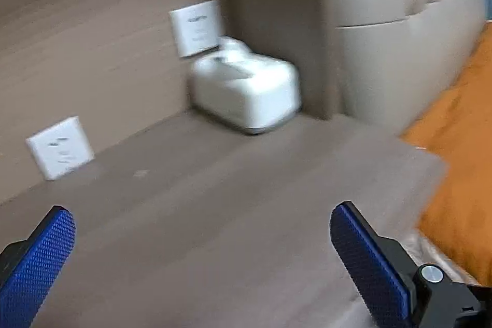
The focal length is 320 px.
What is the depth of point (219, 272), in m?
0.297
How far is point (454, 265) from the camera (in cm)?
47.8
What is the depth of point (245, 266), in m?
0.297
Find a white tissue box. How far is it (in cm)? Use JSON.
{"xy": [250, 91], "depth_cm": 45.0}
